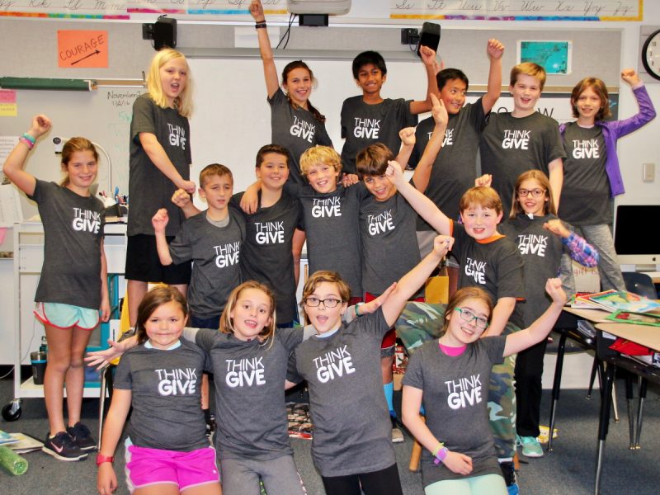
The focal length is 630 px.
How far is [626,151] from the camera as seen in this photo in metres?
4.60

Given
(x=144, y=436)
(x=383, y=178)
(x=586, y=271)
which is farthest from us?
(x=586, y=271)

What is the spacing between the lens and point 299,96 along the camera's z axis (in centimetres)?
344

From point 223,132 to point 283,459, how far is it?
8.62 ft

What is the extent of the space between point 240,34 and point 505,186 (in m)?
2.14

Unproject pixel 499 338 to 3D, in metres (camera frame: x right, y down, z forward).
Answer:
(0.64, 0.34, 2.37)

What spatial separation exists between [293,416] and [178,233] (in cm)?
128

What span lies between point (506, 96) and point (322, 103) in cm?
128

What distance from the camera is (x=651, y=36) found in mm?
4453

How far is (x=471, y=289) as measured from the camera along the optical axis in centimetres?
237

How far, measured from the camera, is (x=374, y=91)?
3598 mm

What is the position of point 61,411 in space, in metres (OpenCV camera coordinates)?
(-1.35, 0.83, 3.17)

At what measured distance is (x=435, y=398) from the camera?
2.26 meters

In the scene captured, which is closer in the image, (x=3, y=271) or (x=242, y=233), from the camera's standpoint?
(x=242, y=233)

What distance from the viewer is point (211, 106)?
14.0 feet

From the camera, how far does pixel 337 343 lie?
2309 mm

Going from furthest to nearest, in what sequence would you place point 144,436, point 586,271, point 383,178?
point 586,271, point 383,178, point 144,436

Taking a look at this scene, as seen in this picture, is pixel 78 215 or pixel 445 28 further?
pixel 445 28

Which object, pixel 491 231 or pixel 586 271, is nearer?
pixel 491 231

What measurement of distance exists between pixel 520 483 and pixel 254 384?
1.36 m

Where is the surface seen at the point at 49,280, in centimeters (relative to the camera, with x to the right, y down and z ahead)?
(-137, 16, 307)

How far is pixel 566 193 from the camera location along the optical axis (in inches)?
142

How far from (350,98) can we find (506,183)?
1025mm
